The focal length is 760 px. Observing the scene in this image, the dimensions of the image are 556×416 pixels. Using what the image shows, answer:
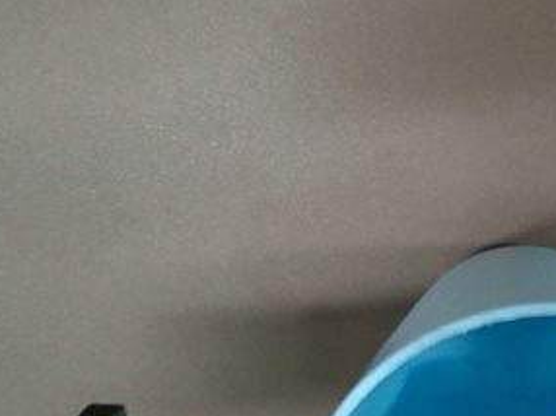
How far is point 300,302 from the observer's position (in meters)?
0.194

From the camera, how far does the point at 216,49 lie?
0.617 ft

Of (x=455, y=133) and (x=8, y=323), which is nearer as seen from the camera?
(x=455, y=133)

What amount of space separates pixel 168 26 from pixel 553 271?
0.361ft

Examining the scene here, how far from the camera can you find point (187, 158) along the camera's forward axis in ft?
0.639

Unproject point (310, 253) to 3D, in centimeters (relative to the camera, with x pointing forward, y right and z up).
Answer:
(19.1, 0.8, -1.1)

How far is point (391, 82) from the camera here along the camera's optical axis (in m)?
0.179

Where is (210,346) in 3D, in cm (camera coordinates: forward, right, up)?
(20.2, -1.7, -3.6)

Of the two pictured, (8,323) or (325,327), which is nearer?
(325,327)

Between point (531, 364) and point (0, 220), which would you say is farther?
point (0, 220)

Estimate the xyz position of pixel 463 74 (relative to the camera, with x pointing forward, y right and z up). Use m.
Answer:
(0.174, 0.044, 0.032)

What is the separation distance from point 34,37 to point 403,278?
11.1cm

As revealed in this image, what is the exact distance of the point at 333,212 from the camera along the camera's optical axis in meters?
0.188

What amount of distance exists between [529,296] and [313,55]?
0.296 ft

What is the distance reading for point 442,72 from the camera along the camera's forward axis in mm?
175

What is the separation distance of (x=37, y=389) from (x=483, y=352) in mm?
119

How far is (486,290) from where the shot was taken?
128mm

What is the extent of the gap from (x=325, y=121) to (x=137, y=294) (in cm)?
6.7

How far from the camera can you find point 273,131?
0.617 ft

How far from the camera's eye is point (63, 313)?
0.690 feet

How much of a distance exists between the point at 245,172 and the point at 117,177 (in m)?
0.034
